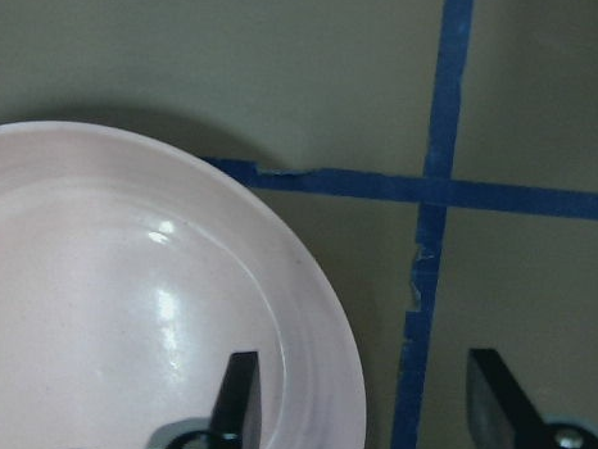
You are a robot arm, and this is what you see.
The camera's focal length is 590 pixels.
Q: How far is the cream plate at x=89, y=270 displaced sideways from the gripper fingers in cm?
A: left 9.8
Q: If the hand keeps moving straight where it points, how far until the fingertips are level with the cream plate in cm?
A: 6.3
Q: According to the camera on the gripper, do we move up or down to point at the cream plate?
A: up
